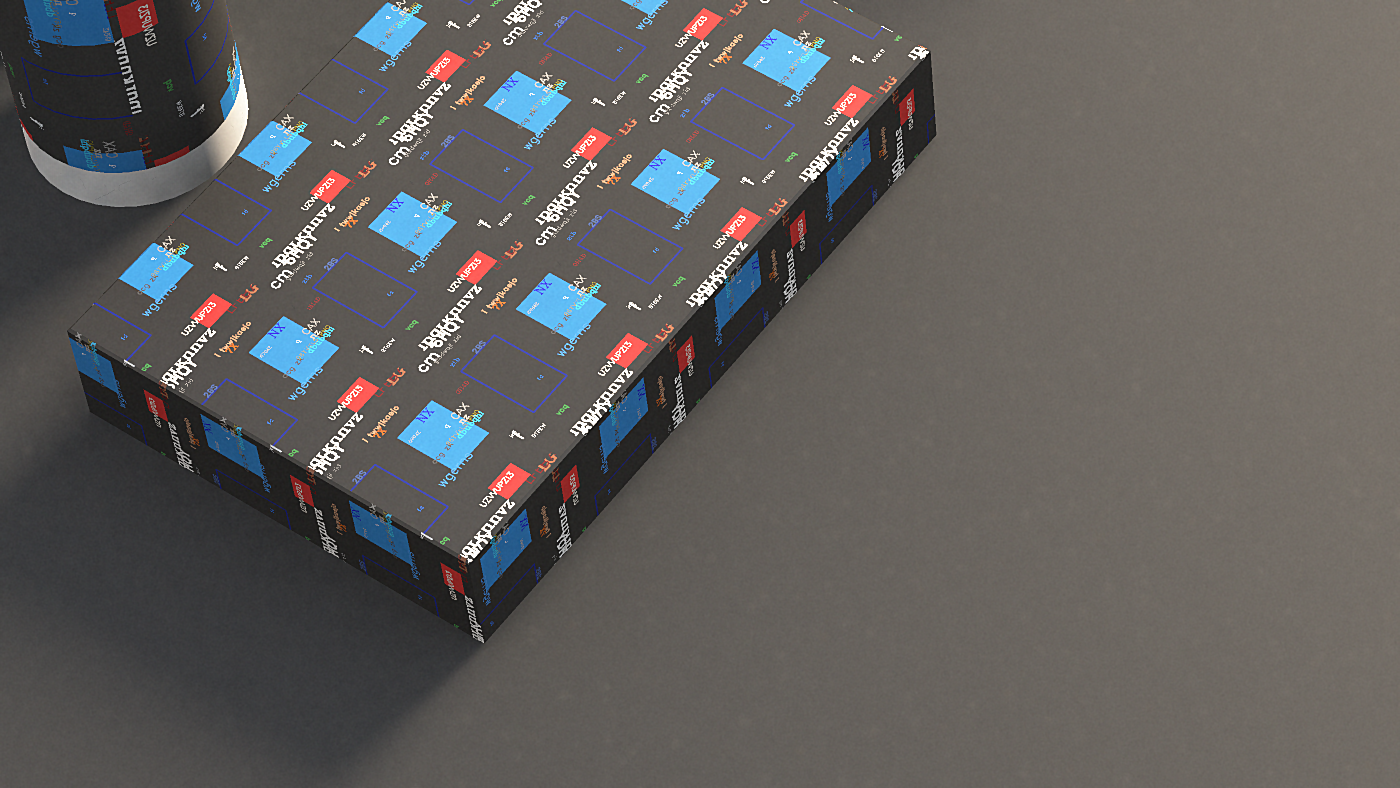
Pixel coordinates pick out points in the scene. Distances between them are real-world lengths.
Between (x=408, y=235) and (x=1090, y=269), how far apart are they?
18.4 cm

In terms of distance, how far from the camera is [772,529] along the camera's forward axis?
1.430 meters

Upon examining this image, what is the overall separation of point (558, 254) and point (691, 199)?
3.9 centimetres

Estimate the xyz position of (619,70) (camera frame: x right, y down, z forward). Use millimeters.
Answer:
(-22, -87, 1479)

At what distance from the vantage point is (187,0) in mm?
1464

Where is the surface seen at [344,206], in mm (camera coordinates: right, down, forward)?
(-95, -50, 1458)

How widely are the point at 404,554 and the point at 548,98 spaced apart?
143 mm

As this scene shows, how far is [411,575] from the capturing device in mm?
1413

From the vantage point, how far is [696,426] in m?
1.452

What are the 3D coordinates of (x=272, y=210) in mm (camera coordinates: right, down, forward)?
(-114, -49, 1459)

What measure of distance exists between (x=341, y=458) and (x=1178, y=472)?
0.218 metres

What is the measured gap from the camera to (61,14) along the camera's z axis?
4.750ft

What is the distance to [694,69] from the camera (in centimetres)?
147.7

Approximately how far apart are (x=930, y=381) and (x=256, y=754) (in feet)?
0.677

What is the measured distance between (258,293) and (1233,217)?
264mm

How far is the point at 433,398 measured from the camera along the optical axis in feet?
4.650

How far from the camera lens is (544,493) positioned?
1.403m

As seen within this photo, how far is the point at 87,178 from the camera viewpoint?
1.505 metres
